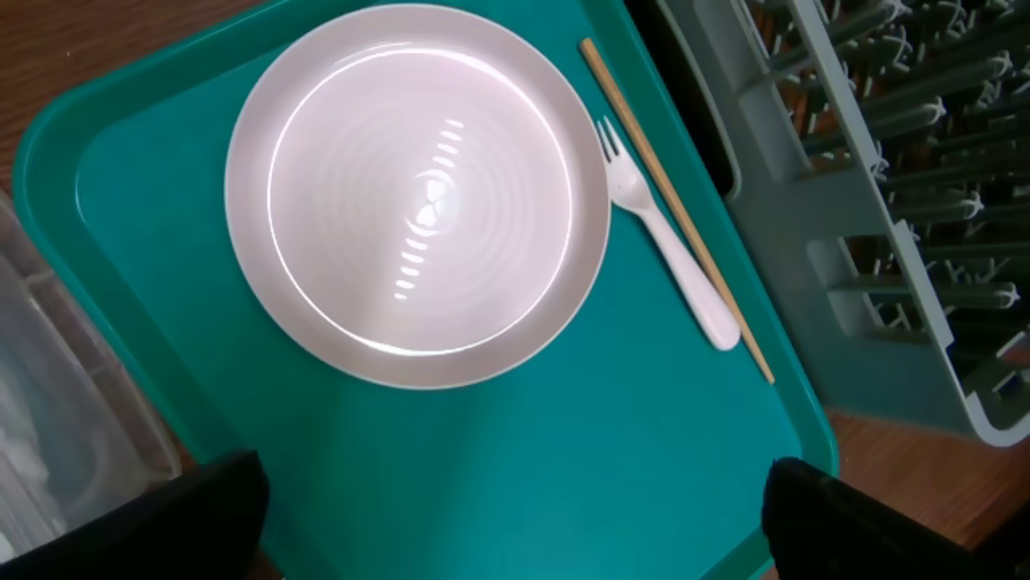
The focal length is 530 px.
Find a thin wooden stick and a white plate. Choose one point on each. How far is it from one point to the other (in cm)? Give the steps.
Thin wooden stick: pixel (596, 62), depth ≈ 29.1 cm
White plate: pixel (416, 194), depth ≈ 26.8 cm
Difference across the image ≈ 12.4 cm
Depth difference = 29.1 − 26.8 = 2.3 cm
Total distance = √(difference across the image² + depth difference²) = √(12.4² + 2.3²) = 12.6 cm
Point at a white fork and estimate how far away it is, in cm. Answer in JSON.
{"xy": [628, 184], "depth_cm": 29.7}
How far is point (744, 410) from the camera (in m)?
0.33
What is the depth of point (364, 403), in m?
0.27
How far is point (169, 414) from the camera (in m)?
0.23
